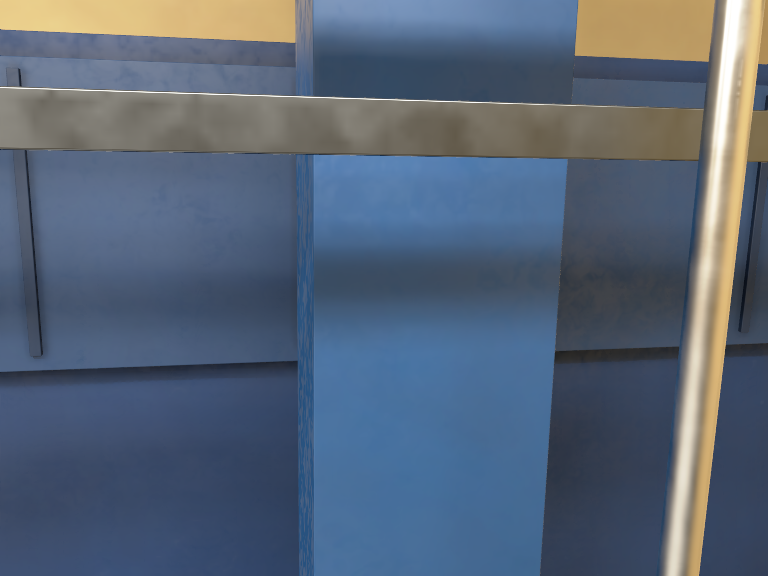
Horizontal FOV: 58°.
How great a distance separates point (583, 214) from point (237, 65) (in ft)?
2.387

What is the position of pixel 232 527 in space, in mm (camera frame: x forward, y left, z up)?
(1464, 318, -503)

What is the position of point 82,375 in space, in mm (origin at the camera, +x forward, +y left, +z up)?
(1347, 582, -169)

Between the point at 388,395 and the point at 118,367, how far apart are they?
644 mm

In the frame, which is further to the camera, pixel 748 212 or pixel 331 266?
pixel 748 212

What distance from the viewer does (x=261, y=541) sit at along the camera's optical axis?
1482 millimetres

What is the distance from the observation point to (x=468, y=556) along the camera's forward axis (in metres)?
0.960

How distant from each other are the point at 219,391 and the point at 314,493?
0.560m

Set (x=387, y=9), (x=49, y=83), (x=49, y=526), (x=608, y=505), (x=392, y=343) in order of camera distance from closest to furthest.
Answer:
(x=387, y=9), (x=392, y=343), (x=49, y=83), (x=49, y=526), (x=608, y=505)

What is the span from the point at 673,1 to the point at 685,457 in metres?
1.774

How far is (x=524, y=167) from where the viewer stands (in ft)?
2.845

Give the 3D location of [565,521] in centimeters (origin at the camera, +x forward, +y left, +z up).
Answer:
(161.1, -41.9, -53.9)

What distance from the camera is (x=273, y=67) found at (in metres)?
1.245

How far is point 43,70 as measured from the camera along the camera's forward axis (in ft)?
3.867

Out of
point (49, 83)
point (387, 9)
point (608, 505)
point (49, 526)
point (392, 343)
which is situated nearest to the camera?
point (387, 9)

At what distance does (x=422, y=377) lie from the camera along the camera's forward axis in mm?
896

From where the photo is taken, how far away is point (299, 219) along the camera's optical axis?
1075 millimetres

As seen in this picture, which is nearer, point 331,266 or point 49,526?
point 331,266

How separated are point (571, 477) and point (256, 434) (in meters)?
0.720

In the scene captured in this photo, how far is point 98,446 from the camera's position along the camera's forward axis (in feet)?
4.524

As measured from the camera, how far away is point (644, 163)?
141.2 cm

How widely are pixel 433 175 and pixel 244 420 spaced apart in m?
0.785

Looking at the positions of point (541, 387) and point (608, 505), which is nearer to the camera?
point (541, 387)
